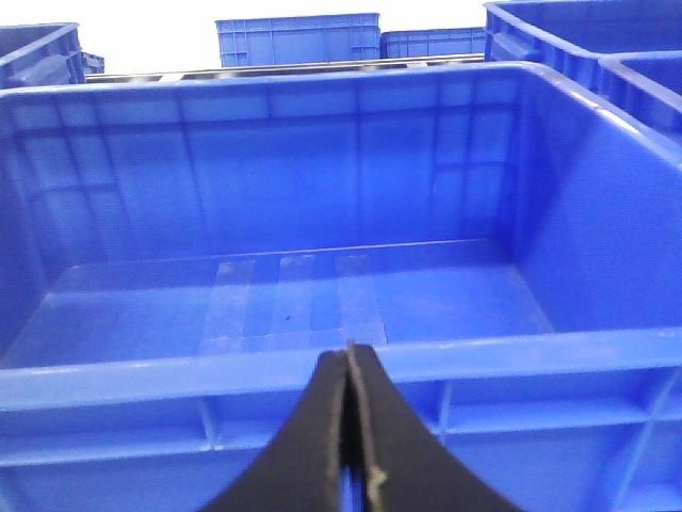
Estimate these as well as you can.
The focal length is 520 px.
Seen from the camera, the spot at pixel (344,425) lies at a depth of 0.089 meters.
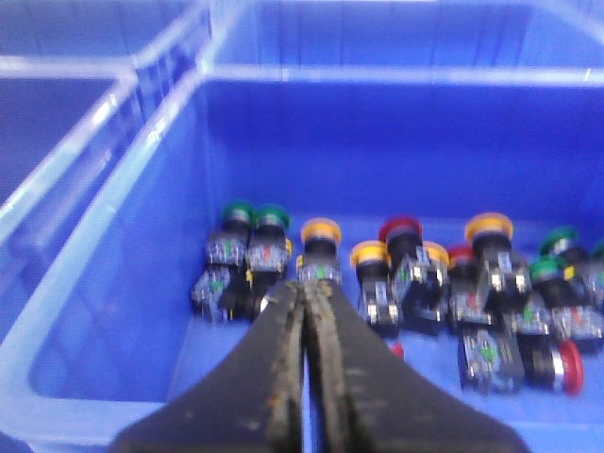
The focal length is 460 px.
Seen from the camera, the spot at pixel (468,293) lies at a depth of 0.378 meters.
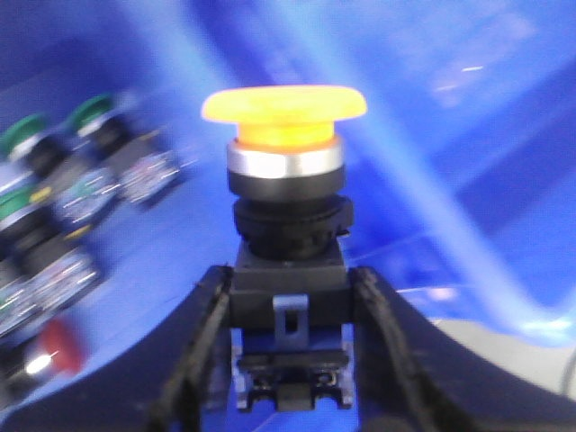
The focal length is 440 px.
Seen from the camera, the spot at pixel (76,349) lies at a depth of 0.292 meters.
